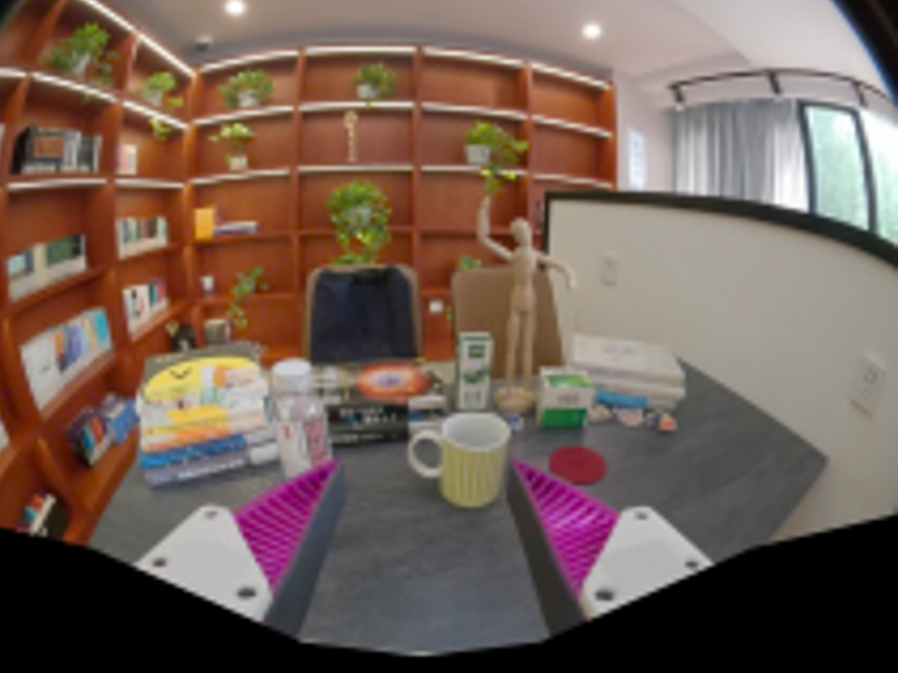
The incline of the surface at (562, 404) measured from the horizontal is 90°.
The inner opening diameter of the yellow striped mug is 0.071 meters.
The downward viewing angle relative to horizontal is 20°.
